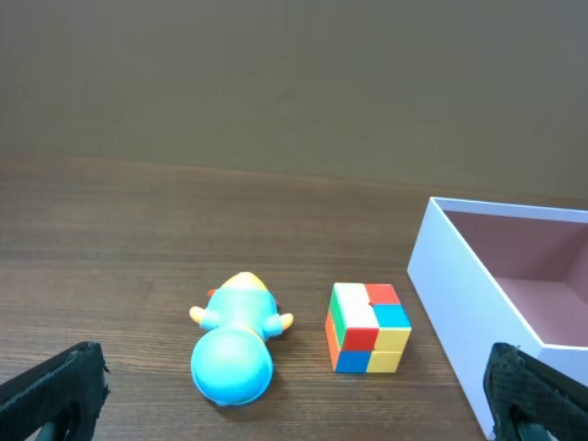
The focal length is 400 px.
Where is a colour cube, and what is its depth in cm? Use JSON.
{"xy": [368, 325], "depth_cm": 28.2}
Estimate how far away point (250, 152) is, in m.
0.610
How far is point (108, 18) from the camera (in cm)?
50.8
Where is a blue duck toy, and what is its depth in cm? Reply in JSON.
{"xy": [232, 366], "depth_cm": 24.7}
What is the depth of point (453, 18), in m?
0.527
